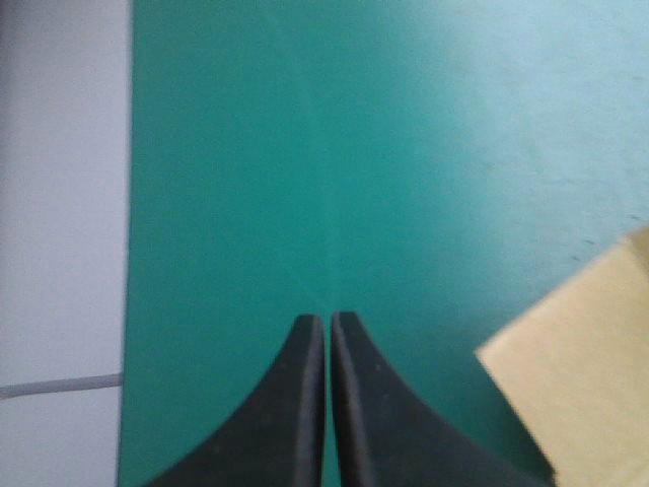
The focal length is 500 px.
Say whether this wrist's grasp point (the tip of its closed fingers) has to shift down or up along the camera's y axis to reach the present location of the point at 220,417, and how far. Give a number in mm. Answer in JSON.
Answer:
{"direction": "down", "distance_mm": 121}

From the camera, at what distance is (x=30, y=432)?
459 millimetres

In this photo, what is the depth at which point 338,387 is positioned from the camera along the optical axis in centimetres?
9.5

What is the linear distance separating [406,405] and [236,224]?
0.363 m

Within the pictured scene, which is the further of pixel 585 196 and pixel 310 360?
pixel 585 196

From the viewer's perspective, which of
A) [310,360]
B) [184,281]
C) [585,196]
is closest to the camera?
[310,360]

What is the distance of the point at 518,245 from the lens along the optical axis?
1.091 ft

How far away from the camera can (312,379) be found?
88mm

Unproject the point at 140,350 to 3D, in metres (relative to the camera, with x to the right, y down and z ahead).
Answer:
(-0.155, 0.114, 0.434)

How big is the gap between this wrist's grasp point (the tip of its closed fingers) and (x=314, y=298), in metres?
0.262

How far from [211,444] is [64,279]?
1.633 ft

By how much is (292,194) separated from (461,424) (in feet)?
0.694

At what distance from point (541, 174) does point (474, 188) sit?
1.72 inches

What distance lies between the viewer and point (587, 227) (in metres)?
0.320

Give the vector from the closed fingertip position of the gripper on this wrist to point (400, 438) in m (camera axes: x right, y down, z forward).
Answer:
(0.009, -0.002, -0.052)

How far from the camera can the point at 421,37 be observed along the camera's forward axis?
0.412 m

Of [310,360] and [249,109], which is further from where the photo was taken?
[249,109]

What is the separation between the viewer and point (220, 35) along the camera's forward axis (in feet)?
1.654

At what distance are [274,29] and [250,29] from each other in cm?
2.7

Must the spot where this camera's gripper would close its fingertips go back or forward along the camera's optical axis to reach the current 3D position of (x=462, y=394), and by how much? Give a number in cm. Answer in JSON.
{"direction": "forward", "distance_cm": 19.9}

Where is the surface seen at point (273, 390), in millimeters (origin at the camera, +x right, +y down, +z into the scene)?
(-8, 28, 83)

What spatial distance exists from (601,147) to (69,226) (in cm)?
48.6

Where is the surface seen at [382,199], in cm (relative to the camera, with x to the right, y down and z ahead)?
(4.7, -1.5, 38.2)

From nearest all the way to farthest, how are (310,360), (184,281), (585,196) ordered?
(310,360) < (585,196) < (184,281)

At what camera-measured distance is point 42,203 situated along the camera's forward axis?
54.8 centimetres

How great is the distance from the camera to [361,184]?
1.289ft
